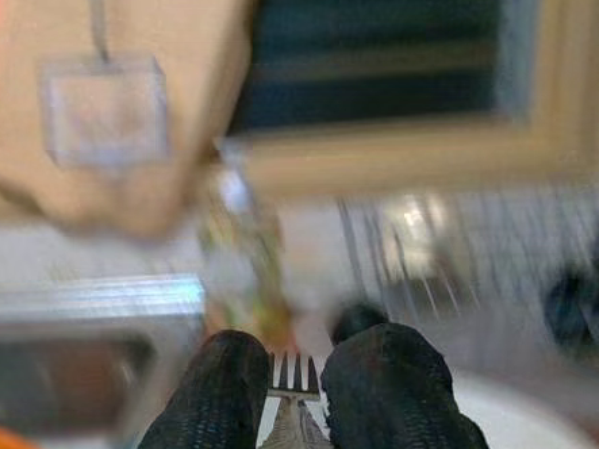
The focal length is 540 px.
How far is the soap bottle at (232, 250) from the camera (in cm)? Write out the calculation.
Physical size ≈ 7.6 cm
Edge pixels: (204, 252), (280, 247)
Apparent size = sqrt((280 - 204)^2 + (252 - 247)^2) = 76 px
Distance from the camera = focal length * physical size / apparent size = 540 * 7.6 / 76 = 54.0 cm
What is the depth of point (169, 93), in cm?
59.6
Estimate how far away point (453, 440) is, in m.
0.065
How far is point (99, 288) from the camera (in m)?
0.665
